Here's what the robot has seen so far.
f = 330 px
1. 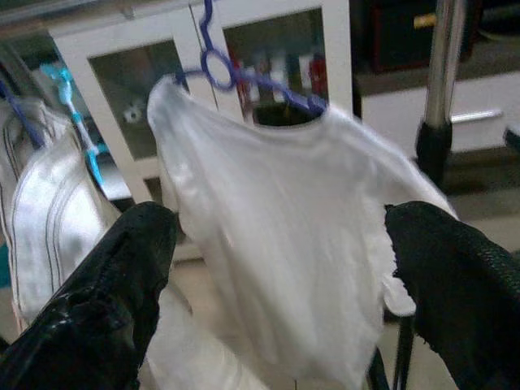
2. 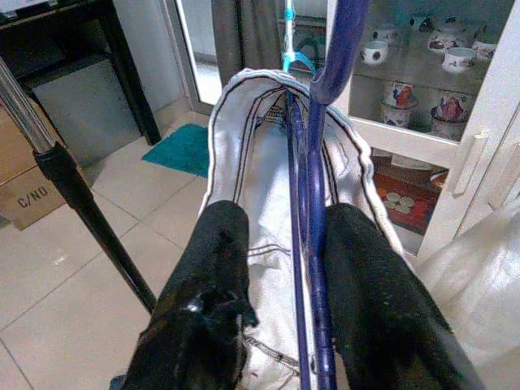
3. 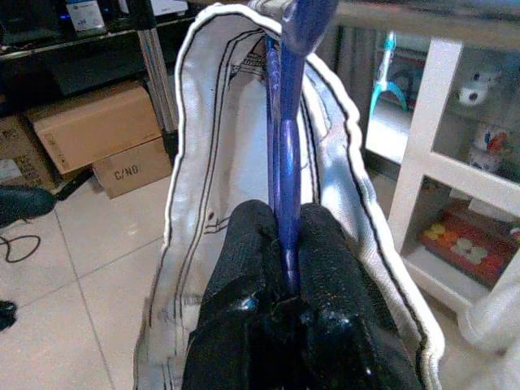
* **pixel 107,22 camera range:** 1.210 metres
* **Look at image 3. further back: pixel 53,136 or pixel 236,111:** pixel 53,136
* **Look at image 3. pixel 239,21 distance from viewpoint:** 0.131 metres
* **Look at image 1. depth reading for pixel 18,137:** 0.326 metres
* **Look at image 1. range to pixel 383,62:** 0.857 metres
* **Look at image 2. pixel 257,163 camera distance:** 0.199 metres
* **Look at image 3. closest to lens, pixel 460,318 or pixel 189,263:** pixel 189,263
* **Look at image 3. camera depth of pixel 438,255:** 0.920 metres
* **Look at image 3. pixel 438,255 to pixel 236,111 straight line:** 0.938 metres
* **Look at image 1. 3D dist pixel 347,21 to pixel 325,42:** 0.064 metres
